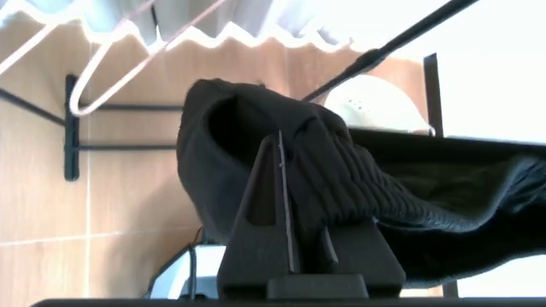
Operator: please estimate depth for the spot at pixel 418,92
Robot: 160.1 cm.
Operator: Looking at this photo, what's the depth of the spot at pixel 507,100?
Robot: 121.8 cm.
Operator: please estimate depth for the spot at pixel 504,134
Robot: 122.8 cm.
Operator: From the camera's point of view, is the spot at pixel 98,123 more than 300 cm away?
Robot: No.
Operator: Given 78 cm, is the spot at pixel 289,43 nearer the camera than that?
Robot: No.
